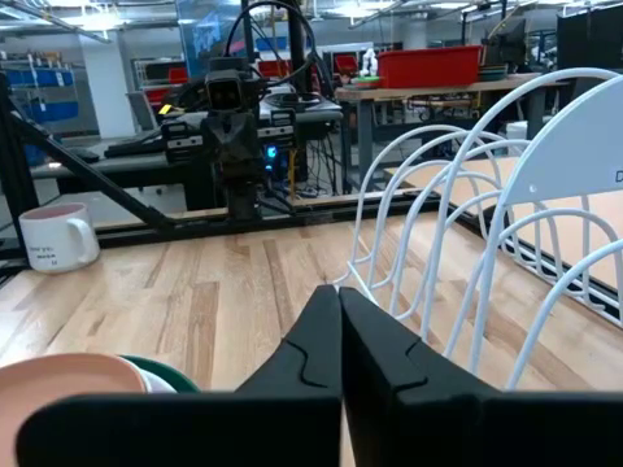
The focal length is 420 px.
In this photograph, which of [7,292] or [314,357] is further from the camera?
[7,292]

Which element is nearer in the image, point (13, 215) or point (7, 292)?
point (7, 292)

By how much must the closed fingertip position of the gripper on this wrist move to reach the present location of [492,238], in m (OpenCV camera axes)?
(0.090, -0.016, 0.121)

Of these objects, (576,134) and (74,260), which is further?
(74,260)

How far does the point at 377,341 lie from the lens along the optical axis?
0.075 meters

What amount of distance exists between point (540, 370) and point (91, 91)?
492.9 cm

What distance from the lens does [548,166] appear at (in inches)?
8.71

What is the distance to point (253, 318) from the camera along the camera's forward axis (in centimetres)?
44.1

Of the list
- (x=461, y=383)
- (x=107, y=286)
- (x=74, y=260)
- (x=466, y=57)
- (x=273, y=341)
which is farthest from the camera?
(x=466, y=57)

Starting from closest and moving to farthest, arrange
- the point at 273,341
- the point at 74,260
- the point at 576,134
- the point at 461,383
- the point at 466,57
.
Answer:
the point at 461,383 < the point at 576,134 < the point at 273,341 < the point at 74,260 < the point at 466,57

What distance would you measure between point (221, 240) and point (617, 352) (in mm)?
511

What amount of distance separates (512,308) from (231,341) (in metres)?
0.281

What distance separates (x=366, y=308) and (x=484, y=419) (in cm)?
5.3

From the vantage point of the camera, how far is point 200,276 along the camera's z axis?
54.4cm

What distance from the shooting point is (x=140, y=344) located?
1.335ft

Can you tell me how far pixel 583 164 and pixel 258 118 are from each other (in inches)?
17.51

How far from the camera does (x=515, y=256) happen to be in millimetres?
531

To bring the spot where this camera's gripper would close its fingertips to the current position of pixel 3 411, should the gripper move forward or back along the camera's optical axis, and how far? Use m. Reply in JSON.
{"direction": "forward", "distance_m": 0.184}

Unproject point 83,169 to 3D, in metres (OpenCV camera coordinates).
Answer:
(-0.399, -0.113, 0.722)

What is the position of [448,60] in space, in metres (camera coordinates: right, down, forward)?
(0.647, -0.820, 1.994)

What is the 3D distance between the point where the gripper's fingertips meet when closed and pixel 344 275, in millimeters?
414

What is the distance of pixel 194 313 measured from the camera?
1.499 ft

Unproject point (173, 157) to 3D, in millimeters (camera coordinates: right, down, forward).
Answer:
(-194, -106, 583)

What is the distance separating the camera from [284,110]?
0.585 meters

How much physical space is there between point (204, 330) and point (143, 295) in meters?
0.126

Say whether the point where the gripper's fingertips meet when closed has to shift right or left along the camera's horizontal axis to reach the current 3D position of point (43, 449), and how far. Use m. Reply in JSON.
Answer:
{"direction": "left", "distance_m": 0.031}

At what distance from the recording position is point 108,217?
0.840 m
